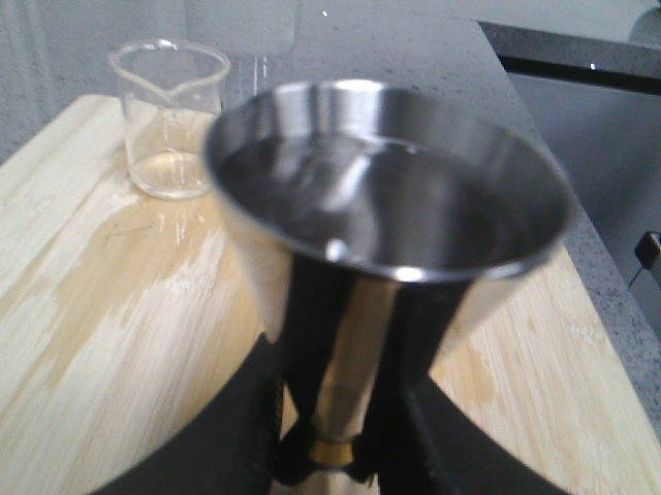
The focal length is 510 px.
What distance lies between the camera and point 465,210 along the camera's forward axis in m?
0.096

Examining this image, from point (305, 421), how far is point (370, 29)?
561 millimetres

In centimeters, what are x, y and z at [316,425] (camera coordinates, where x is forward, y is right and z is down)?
(8.5, -0.2, 3.3)

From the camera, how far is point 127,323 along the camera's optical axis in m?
0.181

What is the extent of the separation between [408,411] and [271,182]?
0.048 meters

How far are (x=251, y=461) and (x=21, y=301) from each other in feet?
0.493

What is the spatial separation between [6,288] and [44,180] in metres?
0.074

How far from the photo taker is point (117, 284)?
196 millimetres

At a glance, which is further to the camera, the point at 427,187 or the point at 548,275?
the point at 548,275

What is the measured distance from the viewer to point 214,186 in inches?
3.31

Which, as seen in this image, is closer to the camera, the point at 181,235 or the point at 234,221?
the point at 234,221

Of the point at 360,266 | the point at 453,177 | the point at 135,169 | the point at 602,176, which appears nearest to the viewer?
the point at 360,266

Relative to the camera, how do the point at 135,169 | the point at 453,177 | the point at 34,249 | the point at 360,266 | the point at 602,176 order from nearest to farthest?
the point at 360,266 < the point at 453,177 < the point at 34,249 < the point at 135,169 < the point at 602,176

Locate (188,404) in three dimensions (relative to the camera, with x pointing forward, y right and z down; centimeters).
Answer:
(16.1, -4.5, 5.6)

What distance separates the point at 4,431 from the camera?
14.4cm

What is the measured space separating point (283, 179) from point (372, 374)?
0.044m

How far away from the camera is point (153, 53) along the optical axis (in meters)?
0.246

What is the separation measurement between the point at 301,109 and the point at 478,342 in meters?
0.141

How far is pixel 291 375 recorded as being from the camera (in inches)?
3.12

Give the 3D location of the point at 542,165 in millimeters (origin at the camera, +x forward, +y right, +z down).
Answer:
(82, 34, -10)

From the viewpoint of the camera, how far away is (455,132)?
0.316ft

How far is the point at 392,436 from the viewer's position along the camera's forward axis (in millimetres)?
83

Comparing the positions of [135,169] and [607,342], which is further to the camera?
[135,169]
